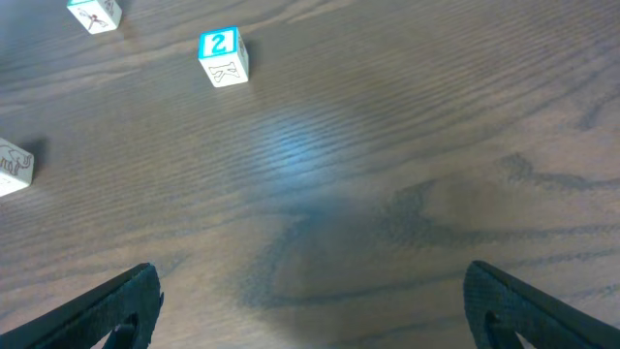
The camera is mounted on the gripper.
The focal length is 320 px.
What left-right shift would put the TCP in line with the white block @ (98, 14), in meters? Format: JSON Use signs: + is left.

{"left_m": 0.199}

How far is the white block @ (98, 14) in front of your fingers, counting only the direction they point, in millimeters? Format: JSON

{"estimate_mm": 257}

